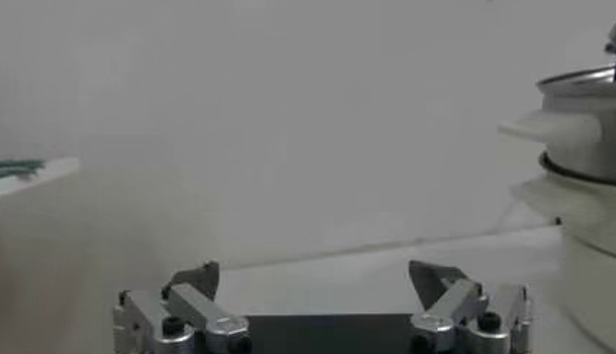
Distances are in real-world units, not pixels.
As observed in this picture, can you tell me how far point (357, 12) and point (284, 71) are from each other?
12.9 cm

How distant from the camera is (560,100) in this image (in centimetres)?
38.1

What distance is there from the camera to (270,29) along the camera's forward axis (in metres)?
0.667

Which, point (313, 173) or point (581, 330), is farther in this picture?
point (313, 173)

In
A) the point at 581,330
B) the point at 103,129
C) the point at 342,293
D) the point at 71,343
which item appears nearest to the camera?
the point at 581,330

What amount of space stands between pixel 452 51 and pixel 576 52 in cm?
16.3

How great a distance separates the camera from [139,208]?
0.721 meters

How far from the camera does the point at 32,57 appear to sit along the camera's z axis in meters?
0.690

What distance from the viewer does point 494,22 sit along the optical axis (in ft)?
2.137

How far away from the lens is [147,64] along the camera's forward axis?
0.683 m

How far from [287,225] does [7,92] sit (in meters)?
0.472

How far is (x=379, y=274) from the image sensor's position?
61.3cm

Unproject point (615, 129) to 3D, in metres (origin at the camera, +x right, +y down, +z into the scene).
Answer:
(0.211, -0.033, 0.334)

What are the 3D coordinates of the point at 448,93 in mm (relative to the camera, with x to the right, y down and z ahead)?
(195, -116, 671)

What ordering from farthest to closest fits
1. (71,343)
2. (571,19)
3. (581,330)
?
(71,343), (571,19), (581,330)

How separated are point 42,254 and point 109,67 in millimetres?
316

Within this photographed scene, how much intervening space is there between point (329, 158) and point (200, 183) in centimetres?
19.6

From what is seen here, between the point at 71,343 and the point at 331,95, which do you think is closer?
the point at 331,95

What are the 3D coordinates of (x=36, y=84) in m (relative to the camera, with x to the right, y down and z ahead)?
(-0.409, -0.139, 0.697)

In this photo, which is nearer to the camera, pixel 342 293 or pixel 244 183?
pixel 342 293

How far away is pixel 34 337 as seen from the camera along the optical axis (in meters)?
0.768

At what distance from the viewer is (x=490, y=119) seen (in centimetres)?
67.4

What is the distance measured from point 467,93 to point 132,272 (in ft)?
1.857
